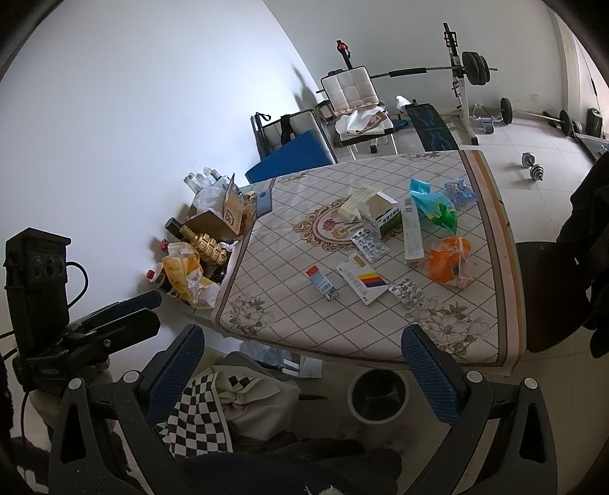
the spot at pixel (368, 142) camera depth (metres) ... 2.07
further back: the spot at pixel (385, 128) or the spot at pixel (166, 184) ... spot at pixel (385, 128)
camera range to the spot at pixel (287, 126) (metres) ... 1.26
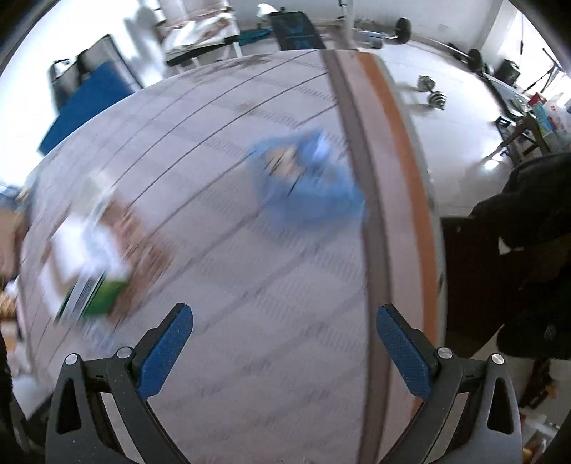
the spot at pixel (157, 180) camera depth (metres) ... 0.23
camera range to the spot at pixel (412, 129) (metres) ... 0.21
